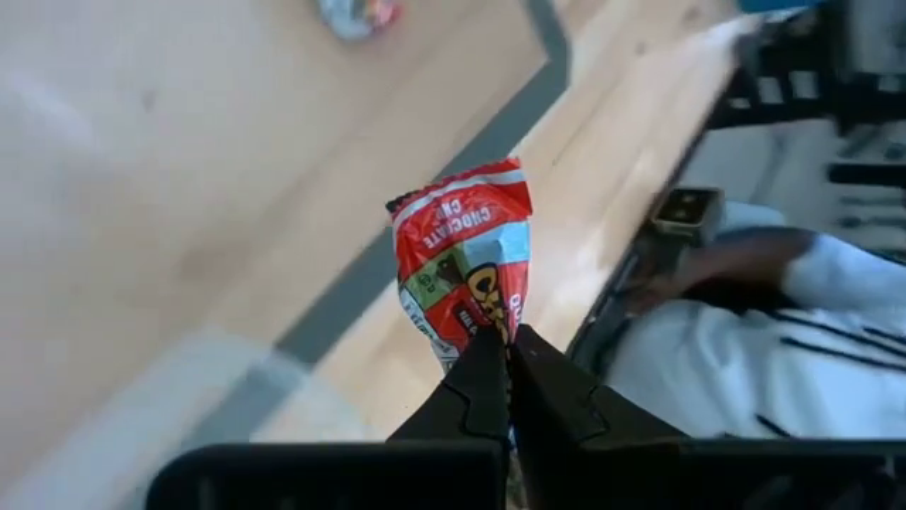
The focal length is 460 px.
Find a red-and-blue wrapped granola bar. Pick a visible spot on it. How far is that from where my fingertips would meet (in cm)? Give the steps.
Where the fingertips would meet: pixel (499, 339), depth ≈ 11.0 cm
Red-and-blue wrapped granola bar: pixel (465, 258), depth ≈ 10.5 cm
Ahead = object depth - fingertip depth = 10.5 - 11.0 = -0.5 cm
Right of the fingertips ≈ -0.8 cm
Down from the fingertips ≈ -1.9 cm
Straight-line distance = √(ahead² + right² + down²) = √((-0.5)² + (-0.8)² + (-1.9)²) = 2.1 cm
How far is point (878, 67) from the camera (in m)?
0.62
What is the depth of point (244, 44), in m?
0.20
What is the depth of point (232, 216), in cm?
21.2
